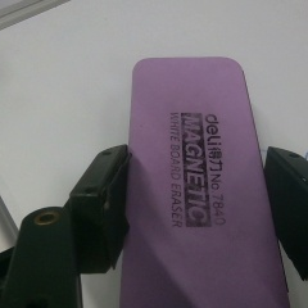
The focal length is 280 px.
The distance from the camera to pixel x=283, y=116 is fourteen centimetres.
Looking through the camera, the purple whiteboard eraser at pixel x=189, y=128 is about nine centimetres away.
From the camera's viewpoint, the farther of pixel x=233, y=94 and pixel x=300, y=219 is pixel x=233, y=94.
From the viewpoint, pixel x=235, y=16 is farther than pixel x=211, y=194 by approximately ten centimetres.
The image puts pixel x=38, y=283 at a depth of five centimetres.
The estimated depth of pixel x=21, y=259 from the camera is five centimetres.
